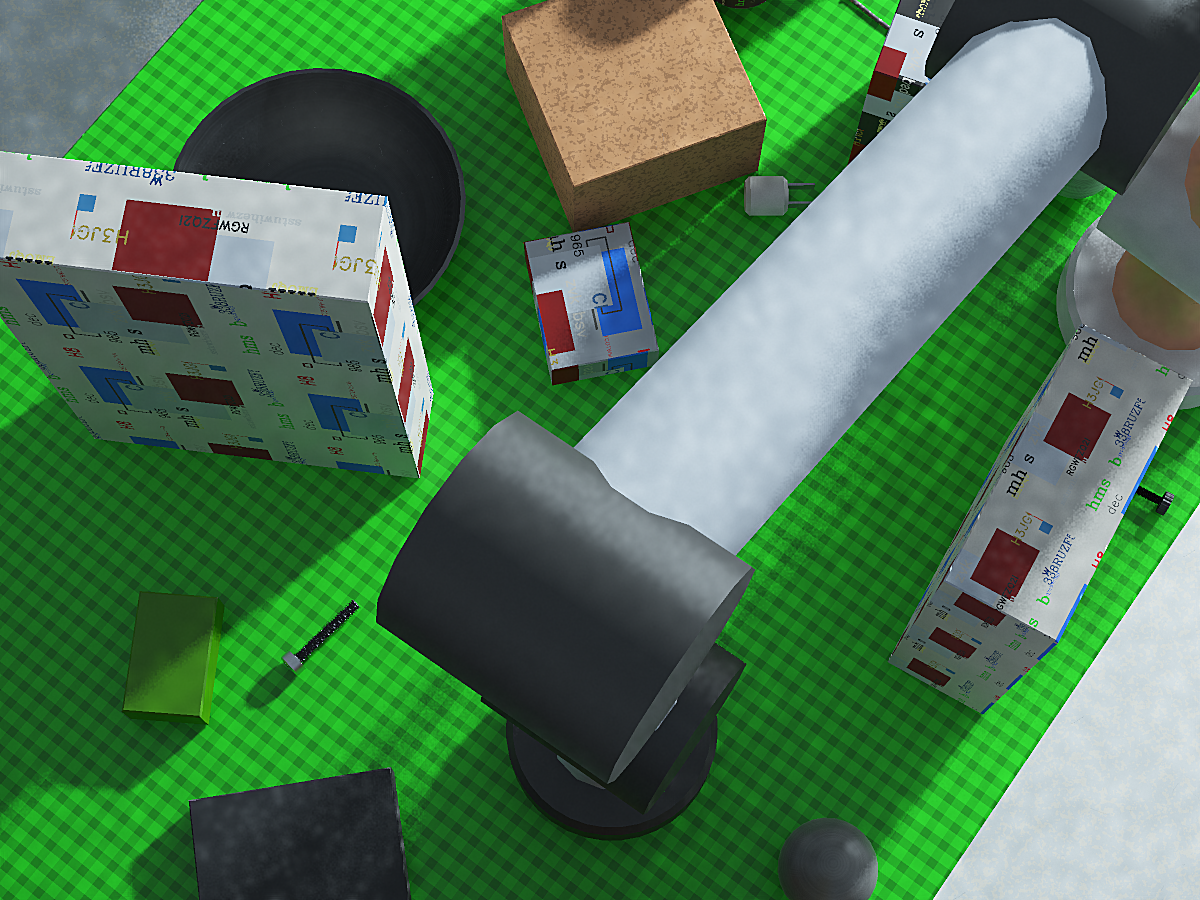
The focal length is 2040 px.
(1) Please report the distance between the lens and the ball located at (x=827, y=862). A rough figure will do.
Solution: 113 cm
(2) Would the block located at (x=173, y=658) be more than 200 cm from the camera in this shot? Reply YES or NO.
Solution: NO
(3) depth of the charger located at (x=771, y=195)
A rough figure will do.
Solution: 129 cm
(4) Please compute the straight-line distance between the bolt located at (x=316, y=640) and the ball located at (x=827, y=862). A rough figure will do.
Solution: 33 cm
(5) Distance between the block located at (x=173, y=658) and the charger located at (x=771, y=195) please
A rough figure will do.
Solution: 47 cm
